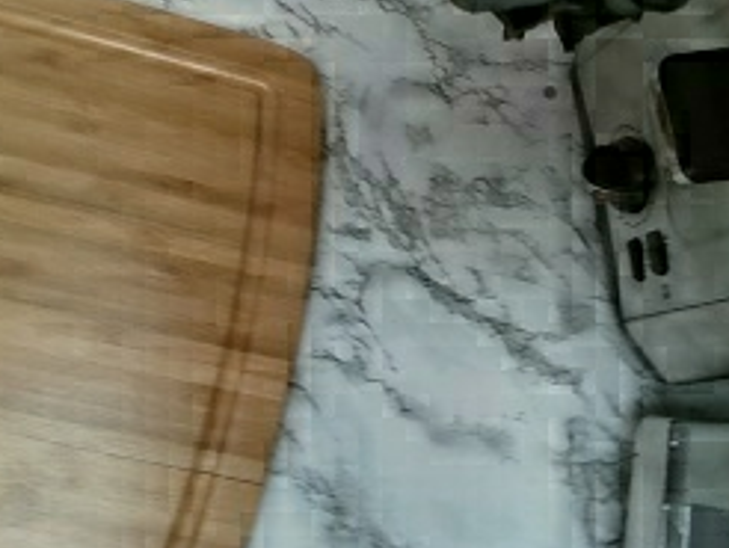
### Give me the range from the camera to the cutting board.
About 34.1 centimetres.

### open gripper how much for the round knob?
About 2.4 centimetres.

